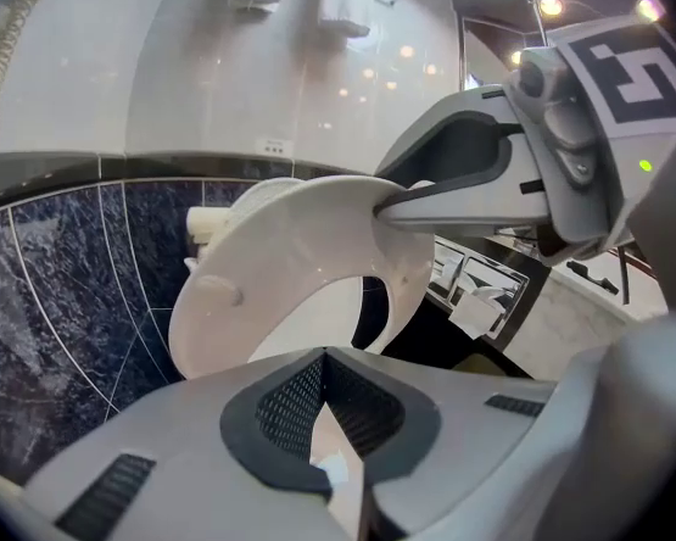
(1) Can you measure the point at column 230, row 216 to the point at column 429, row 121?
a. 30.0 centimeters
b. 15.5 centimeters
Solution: a
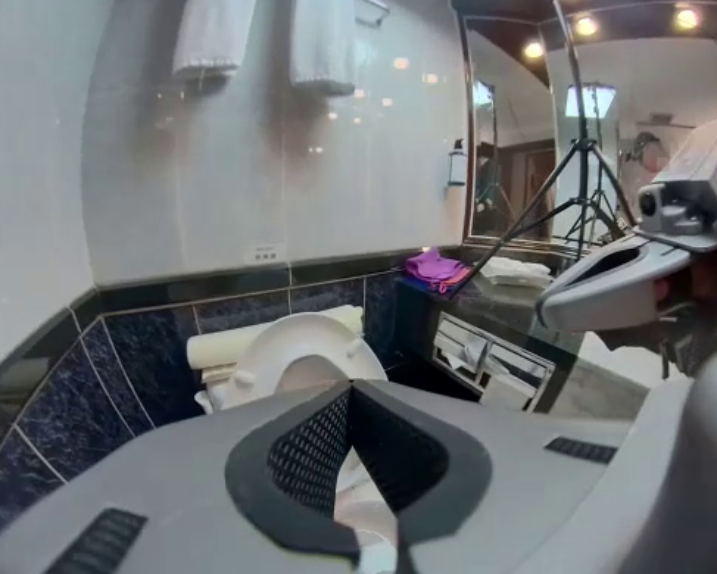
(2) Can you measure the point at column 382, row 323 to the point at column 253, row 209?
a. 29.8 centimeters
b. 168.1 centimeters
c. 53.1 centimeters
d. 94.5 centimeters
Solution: c
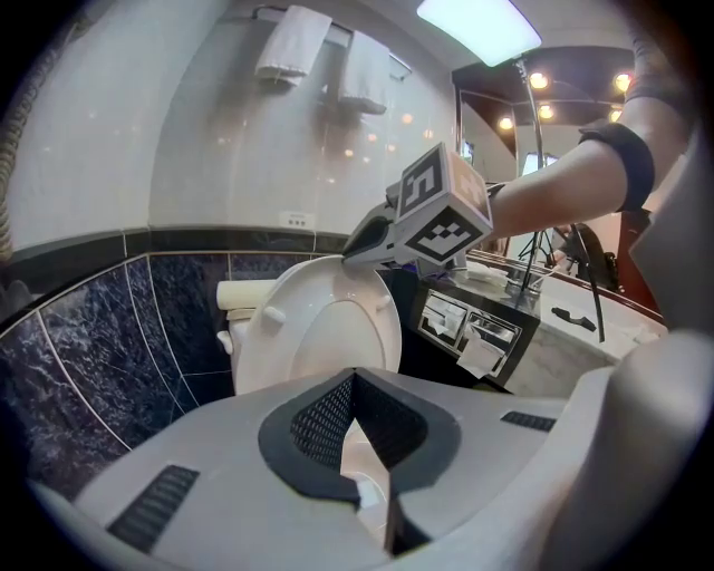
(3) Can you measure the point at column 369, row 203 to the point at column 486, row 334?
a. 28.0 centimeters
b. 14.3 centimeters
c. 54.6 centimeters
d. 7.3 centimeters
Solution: c
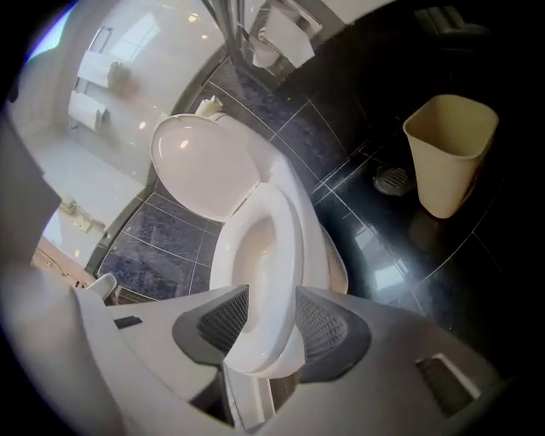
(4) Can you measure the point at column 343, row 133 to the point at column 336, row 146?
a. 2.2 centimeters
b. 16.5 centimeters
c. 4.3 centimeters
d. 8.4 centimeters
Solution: d
